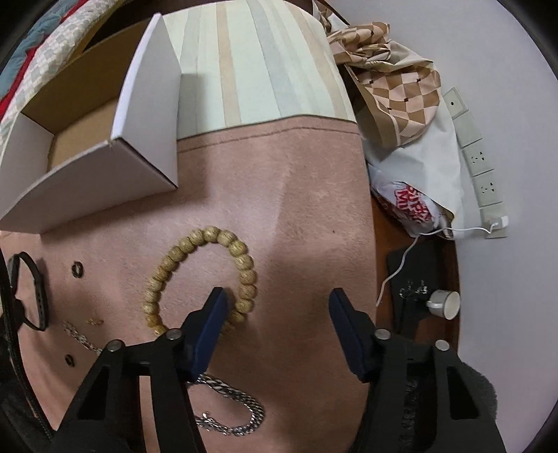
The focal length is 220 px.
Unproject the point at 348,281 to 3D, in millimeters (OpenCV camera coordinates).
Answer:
(47, 29, 135)

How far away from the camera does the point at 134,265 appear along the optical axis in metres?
0.12

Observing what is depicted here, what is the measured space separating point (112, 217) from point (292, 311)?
0.475 feet

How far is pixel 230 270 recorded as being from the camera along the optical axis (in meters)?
0.13

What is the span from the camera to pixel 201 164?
0.13 metres

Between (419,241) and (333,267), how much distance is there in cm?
61.7

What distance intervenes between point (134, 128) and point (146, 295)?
0.10m

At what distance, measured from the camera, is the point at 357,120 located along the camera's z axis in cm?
51.9

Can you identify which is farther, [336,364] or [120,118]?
[336,364]

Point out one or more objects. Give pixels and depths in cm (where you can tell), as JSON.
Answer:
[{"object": "silver chain bracelet", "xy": [234, 408]}, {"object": "white plastic bag", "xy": [419, 195], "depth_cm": 43.0}, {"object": "wall power strip", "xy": [478, 153]}, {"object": "wooden bead bracelet", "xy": [206, 272]}, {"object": "checked bag", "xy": [394, 91], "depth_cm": 42.3}]

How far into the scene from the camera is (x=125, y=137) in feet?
0.20

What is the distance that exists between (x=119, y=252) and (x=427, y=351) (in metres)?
0.19

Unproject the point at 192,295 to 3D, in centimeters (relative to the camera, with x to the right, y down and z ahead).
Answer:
(-5.4, 3.7, 12.5)

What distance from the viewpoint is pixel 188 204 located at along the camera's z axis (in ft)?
0.42

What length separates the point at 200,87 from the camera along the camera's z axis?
13.7 cm

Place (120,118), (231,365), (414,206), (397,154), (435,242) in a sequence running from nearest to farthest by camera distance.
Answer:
(120,118)
(231,365)
(414,206)
(397,154)
(435,242)

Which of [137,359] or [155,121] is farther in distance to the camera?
[155,121]

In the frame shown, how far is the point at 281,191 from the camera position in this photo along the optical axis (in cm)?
13.5
